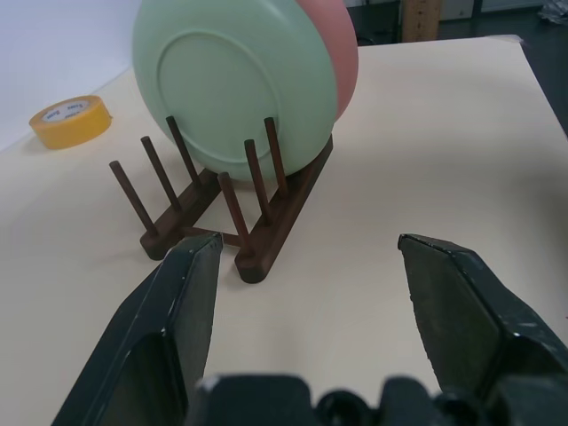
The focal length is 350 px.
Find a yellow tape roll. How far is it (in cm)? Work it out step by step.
Position in the image: (72, 120)
Edges: (38, 135), (107, 108)
Apparent size = √((107 − 38)² + (135 − 108)²) = 74 px
Physical size ≈ 9.8 cm
Depth = focal length × physical size ÷ apparent size = 350 × 9.8 ÷ 74 = 46.4 cm
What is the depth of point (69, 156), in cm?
46.5
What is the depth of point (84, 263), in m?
0.29
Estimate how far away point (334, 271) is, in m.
0.25
